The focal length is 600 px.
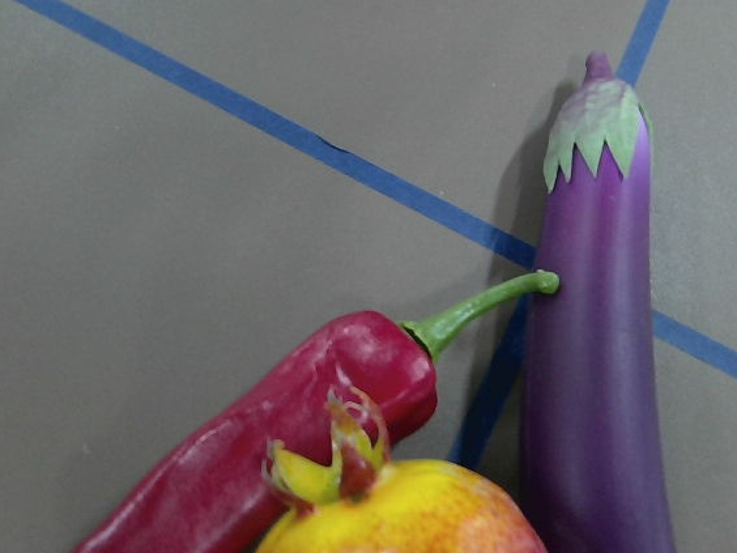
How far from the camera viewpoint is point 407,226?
226 millimetres

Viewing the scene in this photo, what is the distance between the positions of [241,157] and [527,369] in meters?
0.129

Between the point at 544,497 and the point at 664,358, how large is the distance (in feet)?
0.267

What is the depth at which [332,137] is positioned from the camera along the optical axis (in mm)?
236

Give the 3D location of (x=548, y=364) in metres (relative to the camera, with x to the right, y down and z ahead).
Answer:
(0.055, 0.027, 0.185)

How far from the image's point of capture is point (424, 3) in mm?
267

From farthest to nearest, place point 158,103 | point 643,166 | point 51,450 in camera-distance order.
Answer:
point 158,103 → point 643,166 → point 51,450

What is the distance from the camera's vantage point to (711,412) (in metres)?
0.214

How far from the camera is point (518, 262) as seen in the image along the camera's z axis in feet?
0.741

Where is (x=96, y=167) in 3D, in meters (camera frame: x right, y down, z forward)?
(-0.100, -0.040, 0.221)

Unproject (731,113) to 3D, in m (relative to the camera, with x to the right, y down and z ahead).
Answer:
(0.158, -0.071, 0.263)

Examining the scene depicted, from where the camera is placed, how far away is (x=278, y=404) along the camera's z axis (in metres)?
0.163

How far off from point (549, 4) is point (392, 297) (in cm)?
16.1

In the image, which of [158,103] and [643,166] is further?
[158,103]

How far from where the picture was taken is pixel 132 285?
0.207m

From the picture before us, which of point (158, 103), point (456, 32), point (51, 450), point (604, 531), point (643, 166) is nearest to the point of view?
point (604, 531)

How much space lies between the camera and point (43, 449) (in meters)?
0.185

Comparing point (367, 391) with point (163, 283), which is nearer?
point (367, 391)

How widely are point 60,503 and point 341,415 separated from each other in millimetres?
95

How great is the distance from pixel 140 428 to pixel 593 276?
0.496ft

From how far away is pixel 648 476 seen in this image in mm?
168

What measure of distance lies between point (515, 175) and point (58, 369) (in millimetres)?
179

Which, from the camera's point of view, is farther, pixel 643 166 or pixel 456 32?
pixel 456 32
